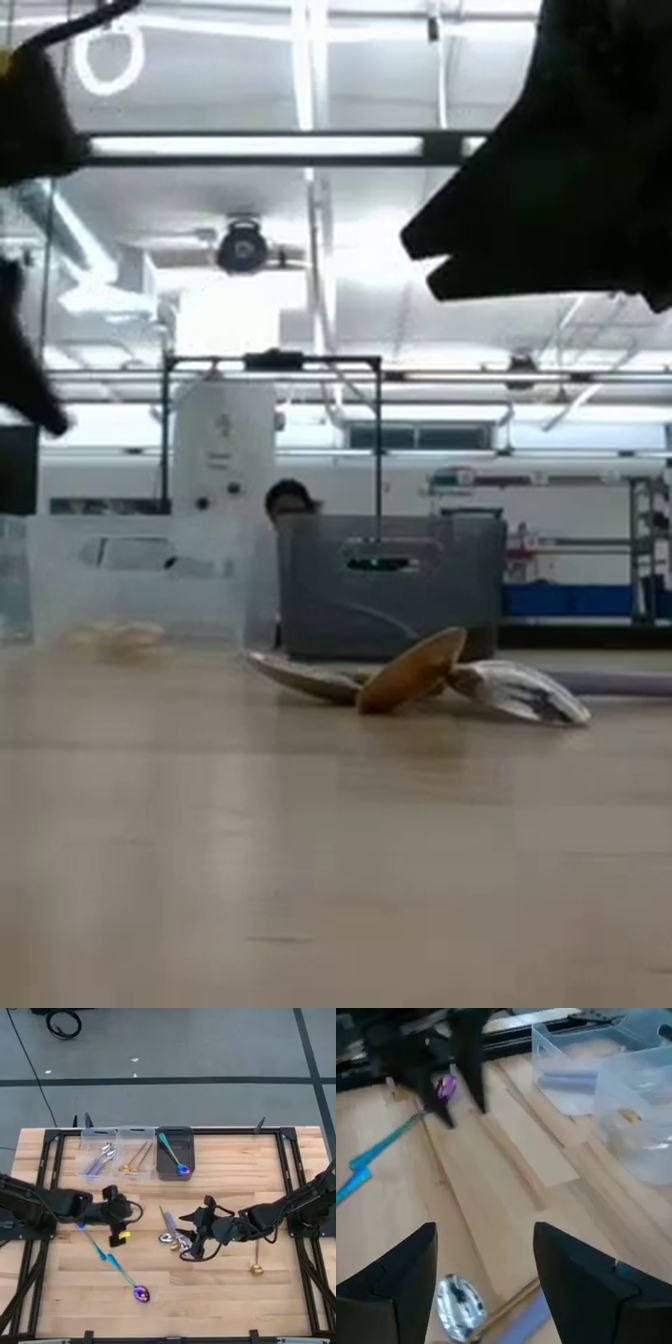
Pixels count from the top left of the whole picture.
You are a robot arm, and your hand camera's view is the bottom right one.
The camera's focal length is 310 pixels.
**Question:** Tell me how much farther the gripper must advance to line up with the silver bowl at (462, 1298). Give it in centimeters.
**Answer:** 9.3 cm

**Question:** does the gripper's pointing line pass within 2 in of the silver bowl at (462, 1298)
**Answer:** No

